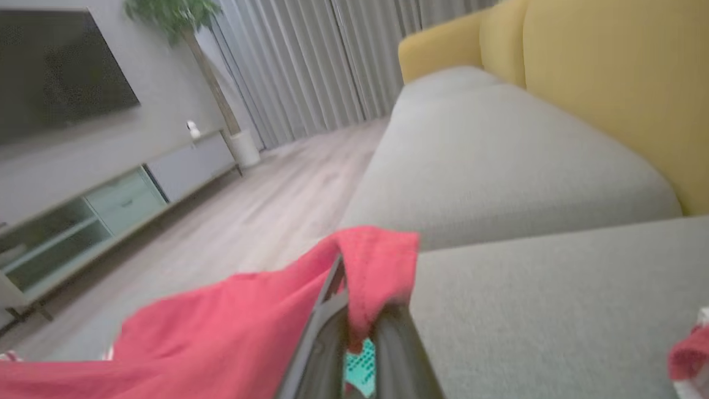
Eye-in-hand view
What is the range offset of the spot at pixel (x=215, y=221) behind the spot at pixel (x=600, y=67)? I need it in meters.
About 1.38 m.
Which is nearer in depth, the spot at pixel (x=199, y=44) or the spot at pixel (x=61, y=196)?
The spot at pixel (x=61, y=196).
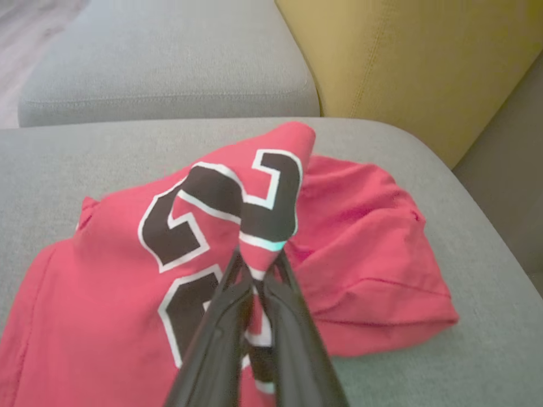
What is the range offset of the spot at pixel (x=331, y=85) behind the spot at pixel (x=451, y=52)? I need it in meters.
About 0.11 m.
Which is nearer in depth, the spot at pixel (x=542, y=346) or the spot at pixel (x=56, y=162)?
The spot at pixel (x=542, y=346).
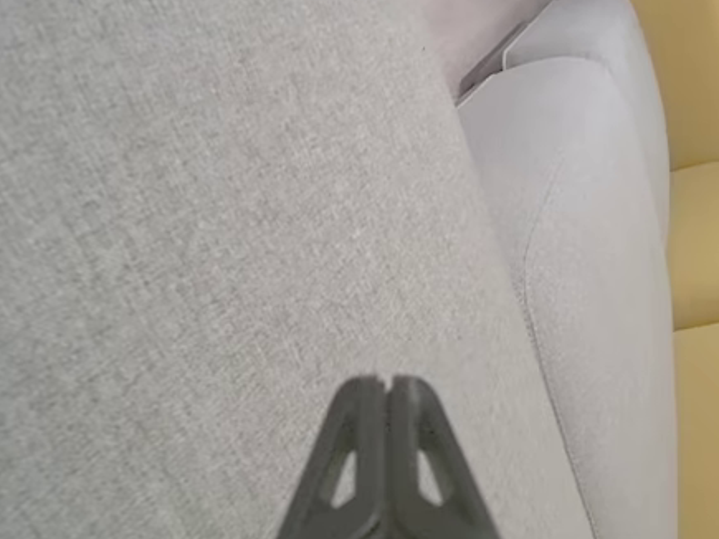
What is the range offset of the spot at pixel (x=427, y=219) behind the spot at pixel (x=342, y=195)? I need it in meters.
About 0.06 m.
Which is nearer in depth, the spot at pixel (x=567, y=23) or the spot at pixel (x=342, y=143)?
The spot at pixel (x=342, y=143).
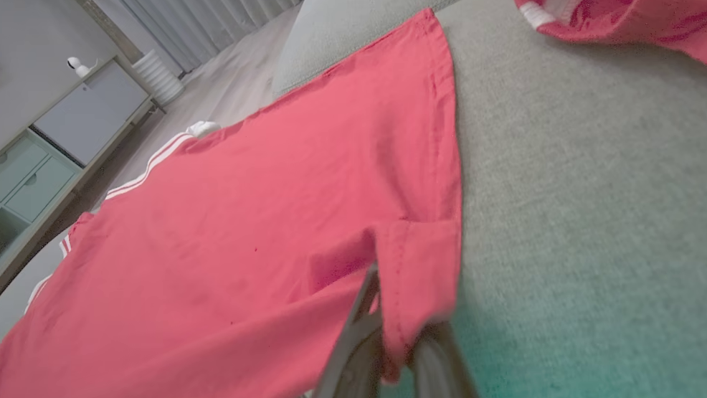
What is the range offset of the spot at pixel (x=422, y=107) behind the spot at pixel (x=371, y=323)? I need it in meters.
About 0.13 m.
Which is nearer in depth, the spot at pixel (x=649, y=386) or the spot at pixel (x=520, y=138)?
The spot at pixel (x=649, y=386).
